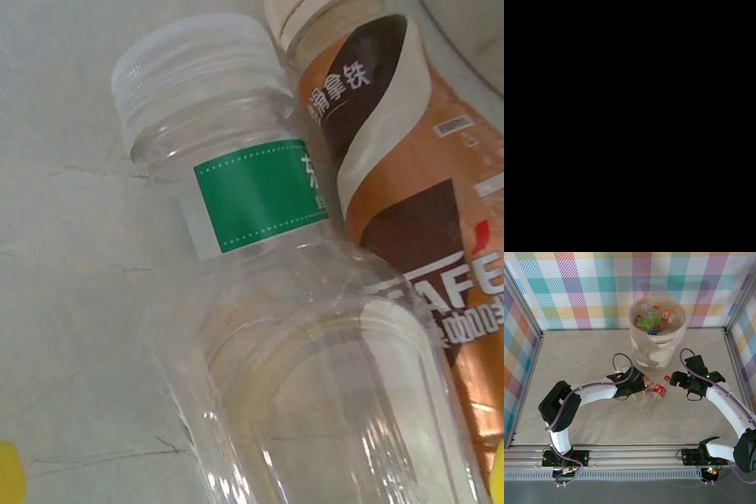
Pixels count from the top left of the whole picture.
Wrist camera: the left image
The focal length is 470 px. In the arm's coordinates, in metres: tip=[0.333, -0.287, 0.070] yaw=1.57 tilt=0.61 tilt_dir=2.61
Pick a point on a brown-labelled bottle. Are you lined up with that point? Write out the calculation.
Brown-labelled bottle: pixel (450, 263)
Where the gripper would land if lowered vertically: (201, 419)
Error right in the picture ≈ 0.047 m
Error up in the picture ≈ 0.041 m
Picture right, in the arm's axes = (cos(yaw), sin(yaw)) = (cos(1.57), sin(1.57)) = (0.001, 1.000)
Picture up, in the arm's axes = (-sin(yaw), cos(yaw)) = (-1.000, 0.001)
Move = error right · picture right + error up · picture up = 0.047 · (0.001, 1.000) + 0.041 · (-1.000, 0.001) = (-0.041, 0.047) m
Target = tip + move = (0.333, -0.287) + (-0.041, 0.047) = (0.292, -0.240) m
Distance to move = √((-0.041)² + 0.047²) = 0.062 m
Lined up (within 0.02 m)? 0.062 ≥ 0.02, so no
